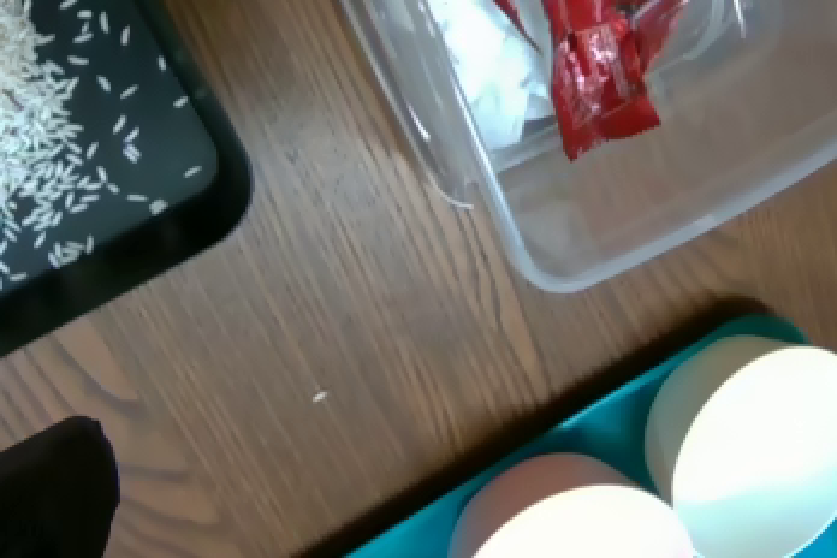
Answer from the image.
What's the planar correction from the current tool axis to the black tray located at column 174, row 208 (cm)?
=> Left: 12.1 cm, then down: 6.8 cm.
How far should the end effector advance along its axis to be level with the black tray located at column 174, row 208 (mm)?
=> 195 mm.
